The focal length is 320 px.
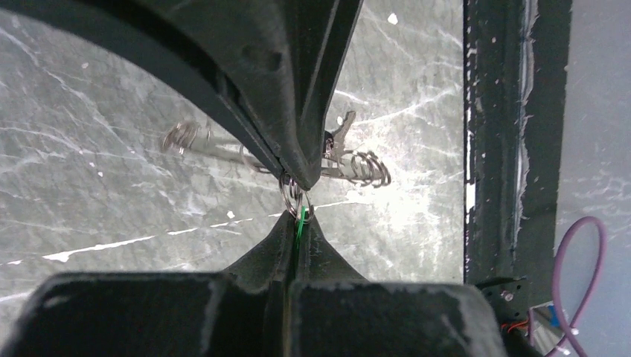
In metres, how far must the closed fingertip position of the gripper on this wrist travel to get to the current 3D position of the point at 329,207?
0.189

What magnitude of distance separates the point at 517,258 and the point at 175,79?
1.441 feet

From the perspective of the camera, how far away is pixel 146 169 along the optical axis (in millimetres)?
296

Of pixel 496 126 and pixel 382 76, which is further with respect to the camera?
pixel 496 126

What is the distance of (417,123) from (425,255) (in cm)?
15.3

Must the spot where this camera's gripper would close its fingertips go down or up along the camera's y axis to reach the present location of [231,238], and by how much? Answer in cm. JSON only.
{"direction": "down", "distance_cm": 4.1}

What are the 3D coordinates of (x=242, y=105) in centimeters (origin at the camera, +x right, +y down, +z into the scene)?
(-2.0, -2.0, 8.7)

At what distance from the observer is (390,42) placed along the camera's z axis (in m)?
0.306

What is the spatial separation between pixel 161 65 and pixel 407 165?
0.299 m

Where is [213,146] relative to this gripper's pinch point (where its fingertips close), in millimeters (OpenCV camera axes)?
(-88, -49, 152)

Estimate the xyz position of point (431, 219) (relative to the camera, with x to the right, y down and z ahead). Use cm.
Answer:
(13.2, 4.3, 36.2)

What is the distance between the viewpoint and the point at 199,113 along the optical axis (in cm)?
29.2

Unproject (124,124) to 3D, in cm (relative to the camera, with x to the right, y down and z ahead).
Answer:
(-16.9, -5.0, 28.3)

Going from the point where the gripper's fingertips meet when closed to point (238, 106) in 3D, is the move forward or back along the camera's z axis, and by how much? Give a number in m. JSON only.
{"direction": "back", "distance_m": 0.061}

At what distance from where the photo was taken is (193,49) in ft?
0.218

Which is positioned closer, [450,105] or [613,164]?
[450,105]

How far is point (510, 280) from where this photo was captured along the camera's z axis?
39.9cm

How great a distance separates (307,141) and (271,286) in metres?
0.061

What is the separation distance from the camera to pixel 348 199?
33.8cm

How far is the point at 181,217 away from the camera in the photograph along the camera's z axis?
31.2cm

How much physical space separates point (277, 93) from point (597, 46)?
0.427m

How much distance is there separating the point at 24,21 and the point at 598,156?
58.8cm

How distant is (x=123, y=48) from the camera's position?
6.7cm

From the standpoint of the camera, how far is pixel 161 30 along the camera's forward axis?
0.060 m

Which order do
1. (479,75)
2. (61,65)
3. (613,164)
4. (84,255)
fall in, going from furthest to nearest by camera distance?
(613,164), (479,75), (84,255), (61,65)

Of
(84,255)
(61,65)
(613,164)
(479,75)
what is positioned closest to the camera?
(61,65)

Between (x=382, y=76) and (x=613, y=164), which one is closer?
(x=382, y=76)
